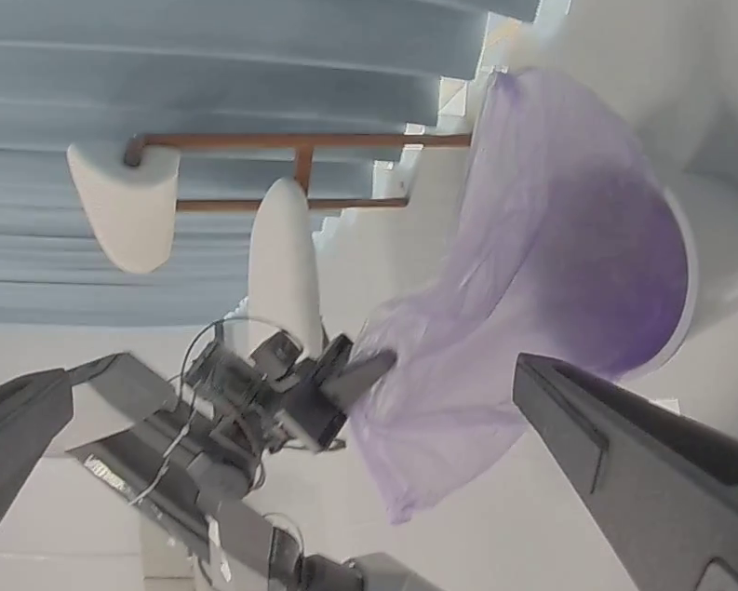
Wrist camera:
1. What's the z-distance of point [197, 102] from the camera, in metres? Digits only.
0.826
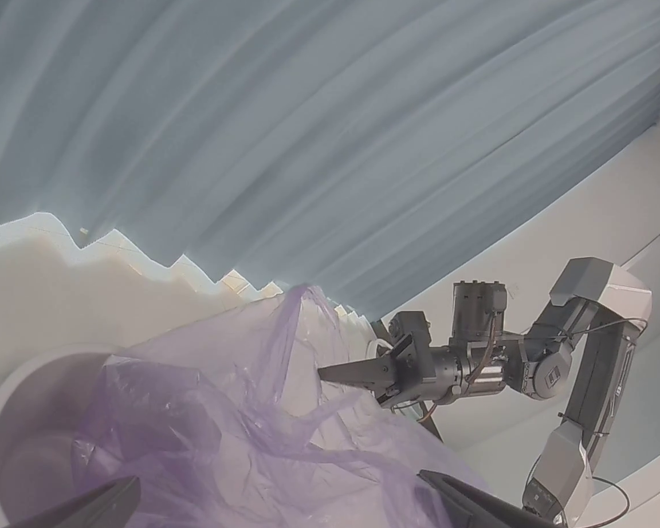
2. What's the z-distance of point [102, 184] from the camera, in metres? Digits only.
0.431
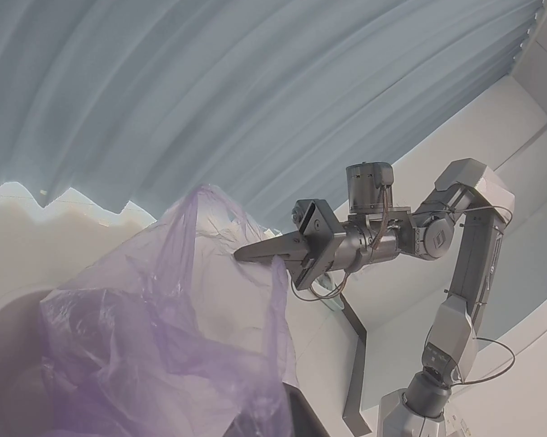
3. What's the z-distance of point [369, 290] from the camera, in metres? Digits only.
1.806
